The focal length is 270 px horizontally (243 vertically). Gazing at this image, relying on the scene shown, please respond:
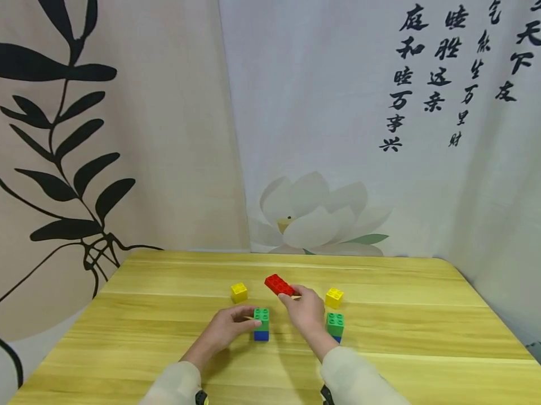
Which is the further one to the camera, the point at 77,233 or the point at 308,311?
the point at 77,233

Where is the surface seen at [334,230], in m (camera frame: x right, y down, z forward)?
(0.188, 0.091, 0.801)

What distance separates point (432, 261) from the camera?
32.54 inches

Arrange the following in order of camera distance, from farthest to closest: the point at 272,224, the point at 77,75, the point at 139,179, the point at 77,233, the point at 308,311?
the point at 272,224 > the point at 139,179 > the point at 77,233 > the point at 77,75 > the point at 308,311

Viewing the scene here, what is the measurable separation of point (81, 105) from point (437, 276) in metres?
1.018

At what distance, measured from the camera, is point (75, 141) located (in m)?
0.605

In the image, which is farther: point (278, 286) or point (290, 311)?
point (278, 286)

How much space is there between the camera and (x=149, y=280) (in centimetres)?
73.4

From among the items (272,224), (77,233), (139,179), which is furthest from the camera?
(272,224)

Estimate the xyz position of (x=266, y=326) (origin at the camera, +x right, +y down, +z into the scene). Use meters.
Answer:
(-0.009, 0.280, 0.551)

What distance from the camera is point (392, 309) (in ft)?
2.156

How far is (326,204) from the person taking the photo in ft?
2.480

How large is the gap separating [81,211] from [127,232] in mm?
210

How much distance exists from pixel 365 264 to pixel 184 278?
528 mm

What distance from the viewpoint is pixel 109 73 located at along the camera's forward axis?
548 millimetres

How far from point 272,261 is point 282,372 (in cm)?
34.3

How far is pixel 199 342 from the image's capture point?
0.467m

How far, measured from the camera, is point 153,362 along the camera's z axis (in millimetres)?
522

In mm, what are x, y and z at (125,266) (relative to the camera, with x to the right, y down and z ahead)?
(-430, 209, 787)

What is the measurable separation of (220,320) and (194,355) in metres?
0.080

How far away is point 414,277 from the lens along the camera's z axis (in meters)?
0.767

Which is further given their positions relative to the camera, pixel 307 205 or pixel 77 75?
pixel 307 205

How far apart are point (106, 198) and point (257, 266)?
1.523 ft
